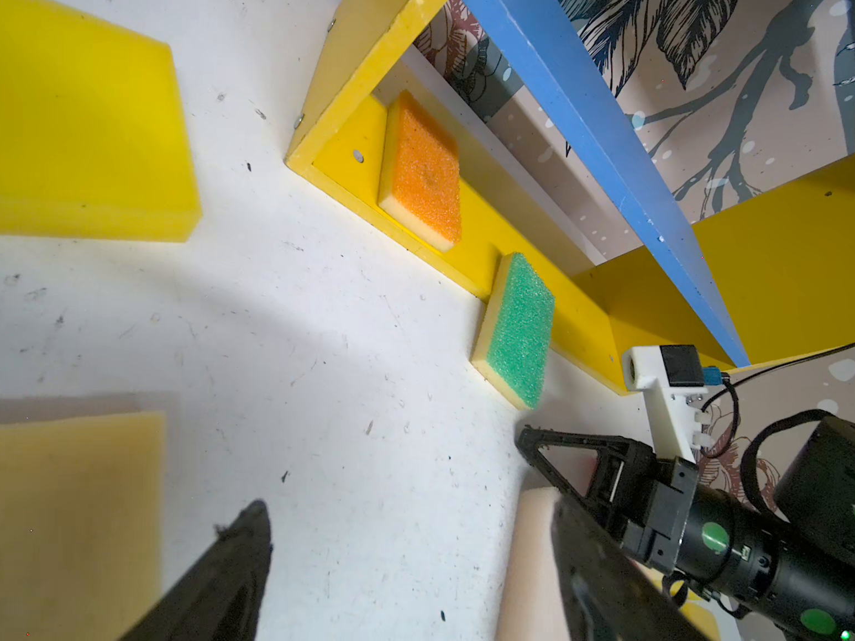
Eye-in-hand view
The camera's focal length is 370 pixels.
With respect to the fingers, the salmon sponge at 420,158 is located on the right.
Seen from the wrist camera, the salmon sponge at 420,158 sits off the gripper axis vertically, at 5.0 centimetres up.
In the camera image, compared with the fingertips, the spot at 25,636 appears lower.
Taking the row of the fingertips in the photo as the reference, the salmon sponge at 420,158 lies above it.
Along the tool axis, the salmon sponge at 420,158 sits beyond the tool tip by 24.6 centimetres.
